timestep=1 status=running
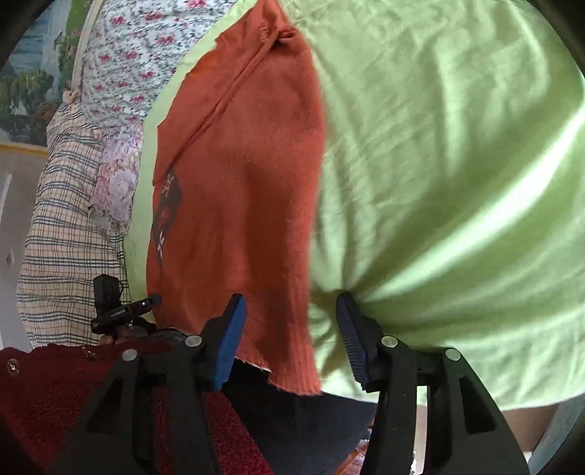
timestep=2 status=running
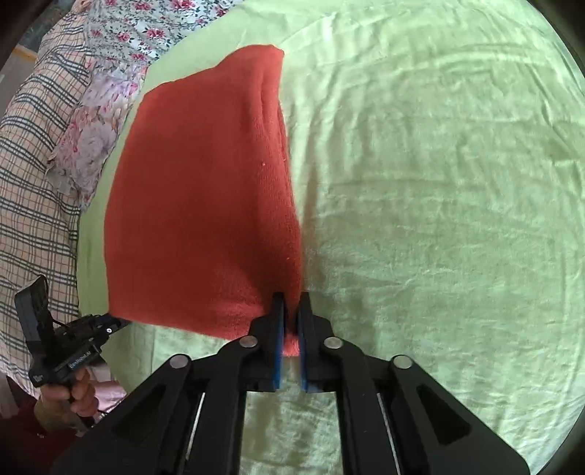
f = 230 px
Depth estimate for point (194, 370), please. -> 0.066 m.
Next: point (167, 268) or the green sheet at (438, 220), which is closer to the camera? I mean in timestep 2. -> The green sheet at (438, 220).
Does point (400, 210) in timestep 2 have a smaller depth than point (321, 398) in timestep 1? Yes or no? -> Yes.
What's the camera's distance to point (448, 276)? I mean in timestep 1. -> 0.075 m.
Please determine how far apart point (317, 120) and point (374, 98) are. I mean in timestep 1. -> 0.040 m.
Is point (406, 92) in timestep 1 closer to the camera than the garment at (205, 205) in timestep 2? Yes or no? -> Yes.
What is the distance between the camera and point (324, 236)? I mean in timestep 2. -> 0.137 m.
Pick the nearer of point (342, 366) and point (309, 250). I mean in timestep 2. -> Point (342, 366).
